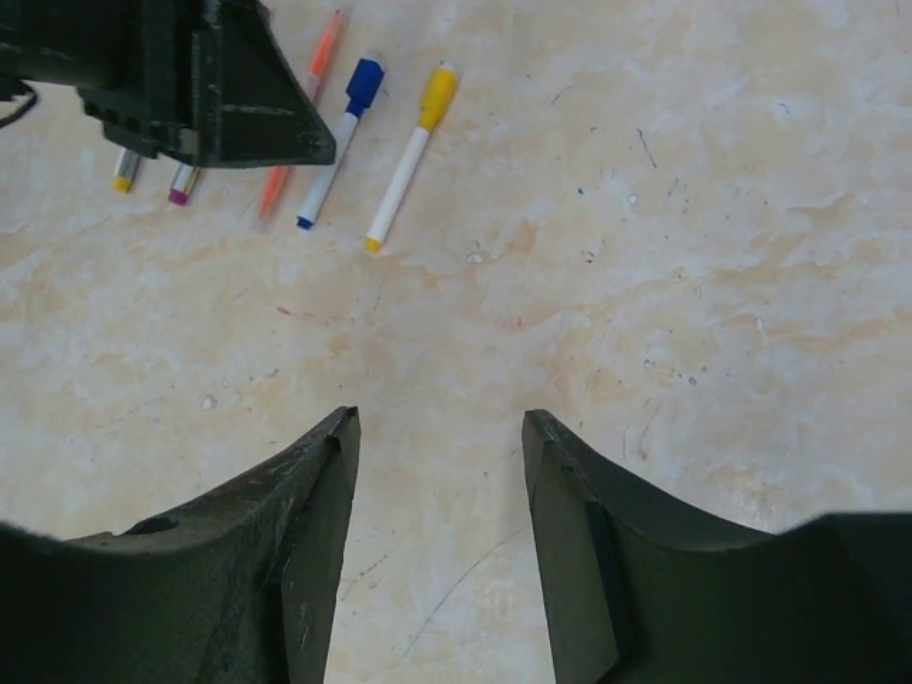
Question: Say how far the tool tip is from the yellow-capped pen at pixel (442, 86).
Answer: The fingertips are 22.4 cm from the yellow-capped pen at pixel (442, 86).

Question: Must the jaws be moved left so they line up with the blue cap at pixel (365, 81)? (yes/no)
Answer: yes

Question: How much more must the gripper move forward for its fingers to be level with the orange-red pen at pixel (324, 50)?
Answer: The orange-red pen at pixel (324, 50): 27.4 cm.

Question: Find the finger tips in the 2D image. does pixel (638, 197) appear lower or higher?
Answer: Pixel (638, 197) is higher in the 2D image.

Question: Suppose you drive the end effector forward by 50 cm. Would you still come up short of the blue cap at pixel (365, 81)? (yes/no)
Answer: no

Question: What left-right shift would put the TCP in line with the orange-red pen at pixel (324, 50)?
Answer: Approximately 7.5 cm to the left.

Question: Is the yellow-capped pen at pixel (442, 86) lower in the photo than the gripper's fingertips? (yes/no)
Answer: No.

